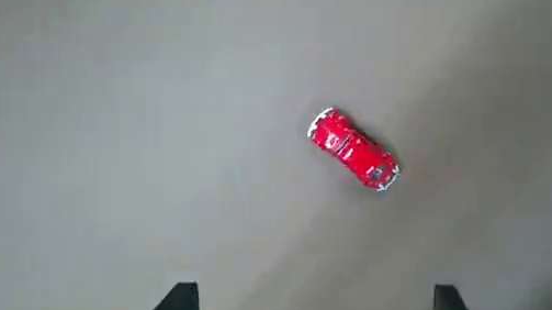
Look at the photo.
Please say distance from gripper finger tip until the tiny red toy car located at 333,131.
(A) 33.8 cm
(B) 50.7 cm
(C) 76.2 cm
(A)
